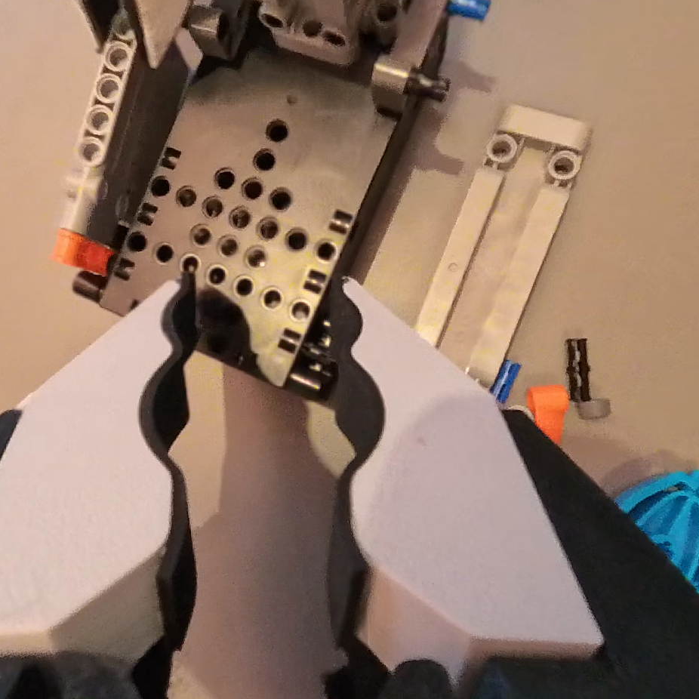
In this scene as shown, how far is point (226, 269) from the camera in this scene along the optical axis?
6.15 inches

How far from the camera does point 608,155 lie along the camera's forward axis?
0.570ft

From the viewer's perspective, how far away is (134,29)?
139 millimetres

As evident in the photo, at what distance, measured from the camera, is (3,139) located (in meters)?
0.188

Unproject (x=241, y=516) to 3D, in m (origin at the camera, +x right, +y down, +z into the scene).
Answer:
(-0.033, 0.049, 0.174)

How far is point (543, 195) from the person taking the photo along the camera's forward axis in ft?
0.548

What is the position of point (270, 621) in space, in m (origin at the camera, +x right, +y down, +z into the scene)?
(-0.024, 0.077, 0.171)

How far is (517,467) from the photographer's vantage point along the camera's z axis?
0.287ft

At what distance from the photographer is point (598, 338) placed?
0.171 metres

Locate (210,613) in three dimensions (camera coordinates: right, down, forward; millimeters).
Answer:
(-42, 77, 172)

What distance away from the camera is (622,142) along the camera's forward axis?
0.570 ft

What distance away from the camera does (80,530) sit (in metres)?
0.070
